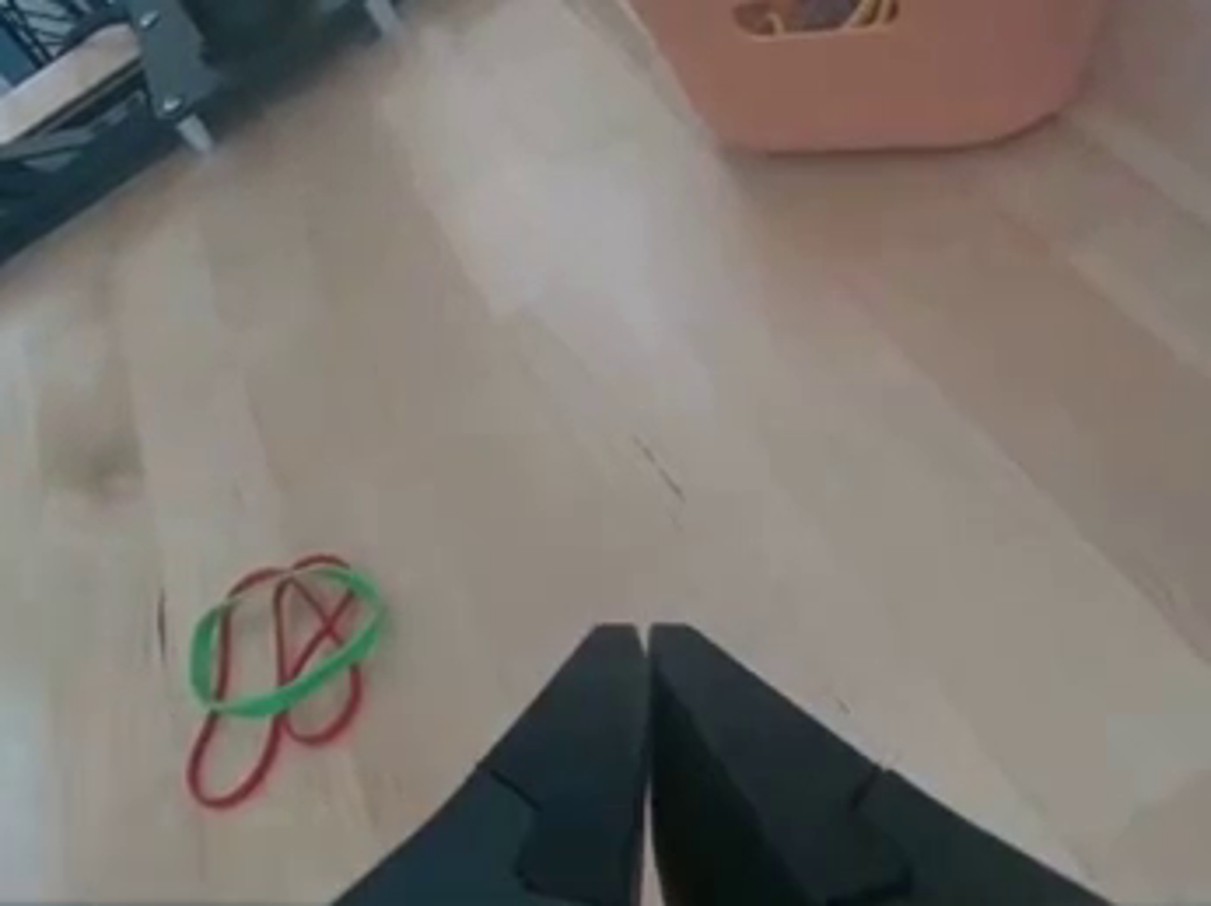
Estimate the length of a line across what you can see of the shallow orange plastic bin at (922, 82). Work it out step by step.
Physical span ~ 12.9 cm
Edge pixels: (635, 12), (1100, 12)
Apparent span = 1100 - 635 = 465 px
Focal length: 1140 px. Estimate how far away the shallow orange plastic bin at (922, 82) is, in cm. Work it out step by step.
Depth = focal length * physical span / apparent span = 1140 * 12.9 / 465 = 31.6 cm
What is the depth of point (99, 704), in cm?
36.4
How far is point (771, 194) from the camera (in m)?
0.37
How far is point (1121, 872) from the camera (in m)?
0.22
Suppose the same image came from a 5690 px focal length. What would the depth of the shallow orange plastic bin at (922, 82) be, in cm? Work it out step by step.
Depth = focal length * physical span / apparent span = 5690 * 12.9 / 465 = 157.9 cm
